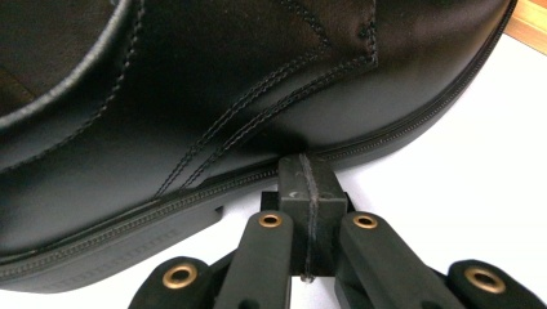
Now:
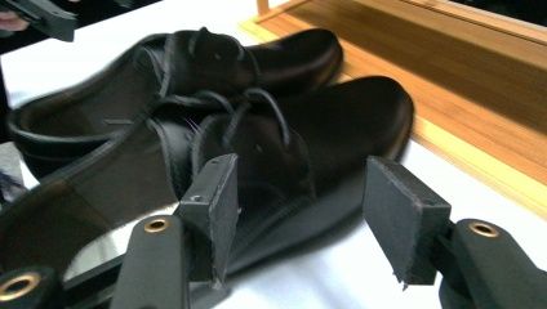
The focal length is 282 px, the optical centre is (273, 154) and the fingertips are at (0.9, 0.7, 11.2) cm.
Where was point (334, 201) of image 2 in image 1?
[401, 84]
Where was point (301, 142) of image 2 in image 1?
out of view
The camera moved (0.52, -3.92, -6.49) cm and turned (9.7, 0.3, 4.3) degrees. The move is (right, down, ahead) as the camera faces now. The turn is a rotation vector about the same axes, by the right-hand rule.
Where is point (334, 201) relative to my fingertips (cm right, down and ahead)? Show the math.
Match in image 1: (401, 84)
Lens distortion: small
Corrected for the turn = (401, 84) rotated by (-9.7, -0.3, -4.3) degrees = (392, 124)
Disparity in y = 124 − 201 = -77 px
Pixels from centre = 124 − 154 = -30 px
Depth = (focal length × move down − pixels from centre × move ahead) / disparity = (282 × (-3.92) − (-30) × (-6.49)) / (-77) = (-1105.44 − 194.7) / (-77) = -1300.14 / (-77) = 16.9 cm
Right of the camera = (x − centre x) × depth / focal length = (334 − 273) × 16.9 / 282 = 3.7 cm
Down from the camera = (y − centre y) × depth / focal length = (201 − 154) × 16.9 / 282 = 2.8 cm
From the fingertips = (right, down, depth) − fingertips = (3.7, 2.8, 16.9) − (0.9, 0.7, 11.2) = (2.8, 2.1, 5.7) cm
Between the fingers? no
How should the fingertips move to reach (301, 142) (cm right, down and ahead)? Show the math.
Match in image 1: out of view, so can't triangulate
Depth ≈ 17.2 cm
Right of the camera = (x − centre x) × depth / focal length = (301 − 273) × 17.2 / 282 = 1.7 cm
Down from the camera = (y − centre y) × depth / focal length = (142 − 154) × 17.2 / 282 = -0.7 cm
From the fingertips = (right, down, depth) − fingertips = (1.7, -0.7, 17.2) − (0.9, 0.7, 11.2) = (0.8, -1.4, 6.0) cm
Between the fingers? no
